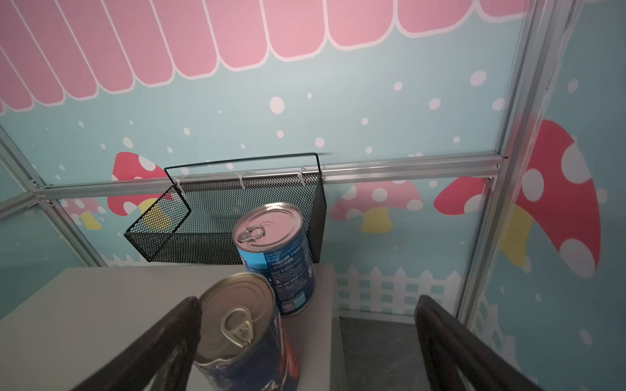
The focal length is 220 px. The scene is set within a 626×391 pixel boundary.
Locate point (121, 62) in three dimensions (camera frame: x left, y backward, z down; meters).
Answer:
(0.394, -0.462, -0.246)

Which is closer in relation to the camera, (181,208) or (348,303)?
(181,208)

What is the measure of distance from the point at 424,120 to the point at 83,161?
2.830ft

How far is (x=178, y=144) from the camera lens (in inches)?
20.70

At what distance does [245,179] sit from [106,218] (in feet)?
1.865

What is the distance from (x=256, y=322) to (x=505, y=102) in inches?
17.96

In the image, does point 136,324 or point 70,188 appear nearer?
point 136,324

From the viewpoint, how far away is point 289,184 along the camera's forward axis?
0.464 meters

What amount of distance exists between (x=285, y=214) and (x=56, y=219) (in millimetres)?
891

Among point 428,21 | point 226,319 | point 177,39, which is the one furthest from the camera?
point 177,39

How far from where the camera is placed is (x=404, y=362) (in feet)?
1.696

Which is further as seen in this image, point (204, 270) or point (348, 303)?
point (348, 303)

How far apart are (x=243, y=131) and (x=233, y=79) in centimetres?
9.8

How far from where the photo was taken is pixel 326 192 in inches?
19.56

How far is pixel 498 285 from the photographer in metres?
0.433

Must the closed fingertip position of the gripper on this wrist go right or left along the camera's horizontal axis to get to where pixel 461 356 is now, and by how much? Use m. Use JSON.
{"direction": "right", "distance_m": 0.047}

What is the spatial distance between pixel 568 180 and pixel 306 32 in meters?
0.419

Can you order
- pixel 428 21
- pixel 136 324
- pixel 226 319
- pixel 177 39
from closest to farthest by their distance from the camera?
pixel 226 319 → pixel 136 324 → pixel 428 21 → pixel 177 39

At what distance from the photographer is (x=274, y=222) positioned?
27.0 centimetres

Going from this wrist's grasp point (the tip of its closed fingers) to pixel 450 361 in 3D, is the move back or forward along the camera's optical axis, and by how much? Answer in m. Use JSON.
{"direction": "back", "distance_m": 0.021}

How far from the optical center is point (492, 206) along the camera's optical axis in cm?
39.9

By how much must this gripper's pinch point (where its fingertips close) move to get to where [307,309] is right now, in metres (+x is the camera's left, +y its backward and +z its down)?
(-0.001, -0.189, 0.098)

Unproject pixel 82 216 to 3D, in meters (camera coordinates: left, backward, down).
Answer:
(0.740, -0.721, 0.093)

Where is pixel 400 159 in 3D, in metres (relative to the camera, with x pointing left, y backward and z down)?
(-0.176, -0.418, -0.049)

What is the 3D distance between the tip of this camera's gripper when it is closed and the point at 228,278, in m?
0.142

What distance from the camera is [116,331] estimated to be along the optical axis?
30.3cm

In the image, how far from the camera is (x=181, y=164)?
550mm
